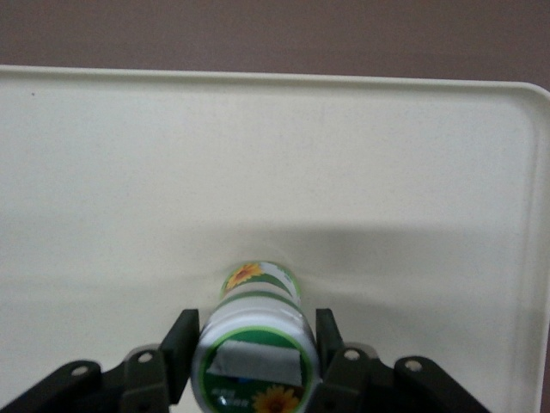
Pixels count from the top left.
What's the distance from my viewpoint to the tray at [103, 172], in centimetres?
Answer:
21.0 cm
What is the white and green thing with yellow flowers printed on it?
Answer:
a small round container
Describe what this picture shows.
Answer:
Two black gripper fingers are on either side of a white and green container with yellow flowers on it, over a cream-coloured tray on a brown surface.
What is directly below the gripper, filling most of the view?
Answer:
a cream-coloured tray
